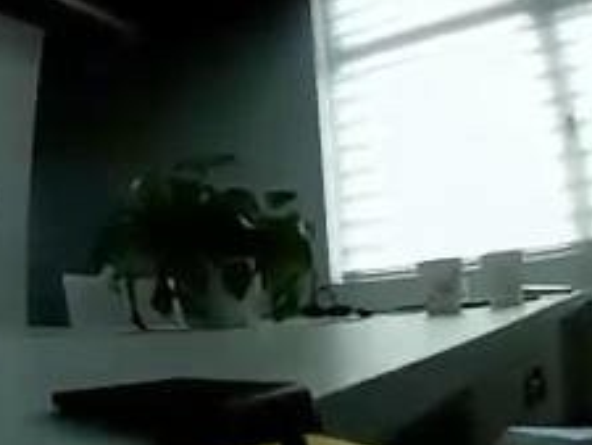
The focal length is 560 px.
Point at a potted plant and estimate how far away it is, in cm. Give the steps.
Location: (214, 243)
Edge pixels: (98, 242), (311, 242)
Size in the image = 311 - 98 = 213 px
Real size ≈ 39.8 cm
Depth = focal length × real size / size in the image = 560 × 39.8 / 213 = 104.6 cm
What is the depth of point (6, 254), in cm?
283.8
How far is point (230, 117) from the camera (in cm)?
314.4
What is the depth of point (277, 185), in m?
2.851
